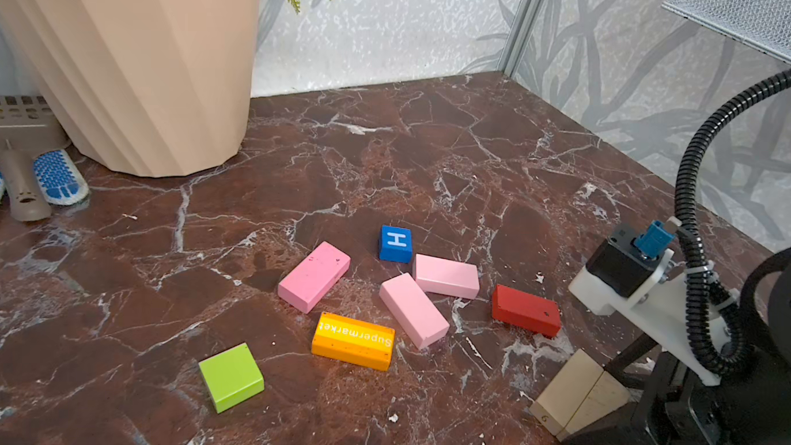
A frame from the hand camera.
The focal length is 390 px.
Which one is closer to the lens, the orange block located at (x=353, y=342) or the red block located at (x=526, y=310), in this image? orange block
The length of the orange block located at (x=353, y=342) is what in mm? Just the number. 57
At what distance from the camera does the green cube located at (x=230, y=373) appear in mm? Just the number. 248
